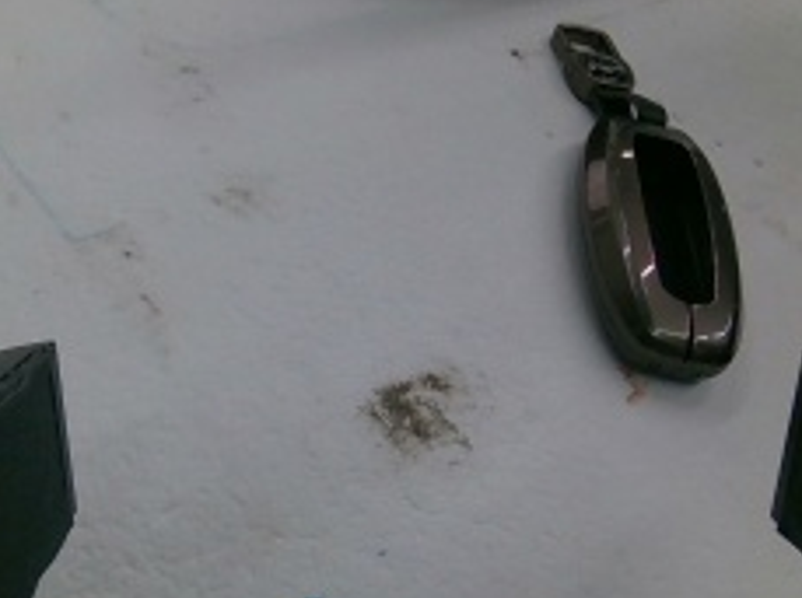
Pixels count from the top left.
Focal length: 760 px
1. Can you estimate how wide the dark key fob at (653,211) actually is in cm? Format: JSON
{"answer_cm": 4}
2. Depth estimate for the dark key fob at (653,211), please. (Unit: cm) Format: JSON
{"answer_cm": 20}
